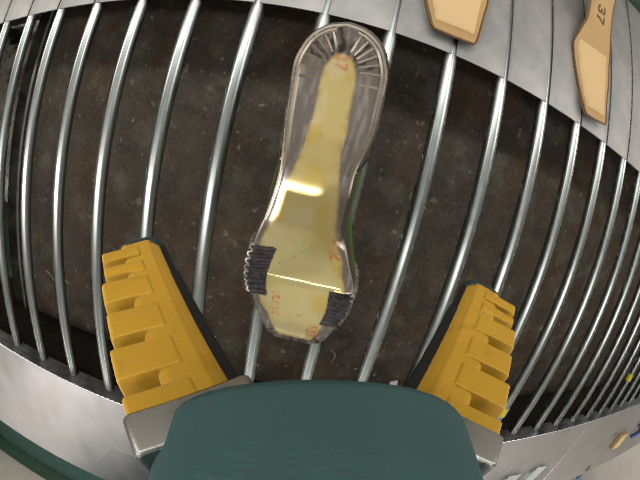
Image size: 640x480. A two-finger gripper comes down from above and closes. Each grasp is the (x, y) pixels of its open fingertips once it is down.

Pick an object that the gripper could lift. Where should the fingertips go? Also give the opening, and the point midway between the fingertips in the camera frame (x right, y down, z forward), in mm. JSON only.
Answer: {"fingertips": [[249, 203], [363, 212]], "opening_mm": 83, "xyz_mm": [-10, -23, 220]}

